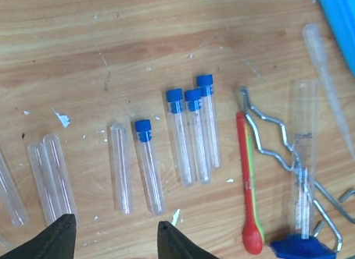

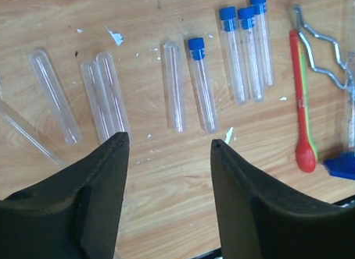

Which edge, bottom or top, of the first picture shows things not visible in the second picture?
top
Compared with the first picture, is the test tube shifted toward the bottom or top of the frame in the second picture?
top
